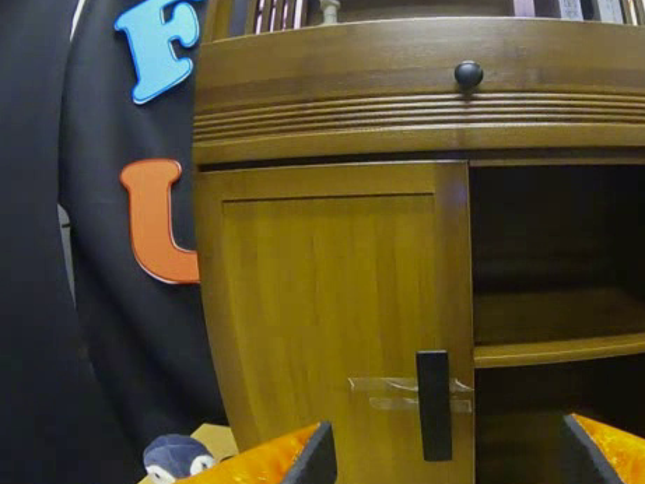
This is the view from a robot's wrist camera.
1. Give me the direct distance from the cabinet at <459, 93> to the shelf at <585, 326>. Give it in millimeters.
324 mm
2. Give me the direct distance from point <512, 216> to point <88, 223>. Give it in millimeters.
896 mm
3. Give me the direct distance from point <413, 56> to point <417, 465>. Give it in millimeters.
475 mm
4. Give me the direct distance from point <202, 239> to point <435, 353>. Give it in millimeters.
253 mm
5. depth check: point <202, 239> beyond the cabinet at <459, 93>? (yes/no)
yes
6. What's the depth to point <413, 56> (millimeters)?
366 mm
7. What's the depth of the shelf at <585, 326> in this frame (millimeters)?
432 mm
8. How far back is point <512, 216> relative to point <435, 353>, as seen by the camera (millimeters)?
300 mm
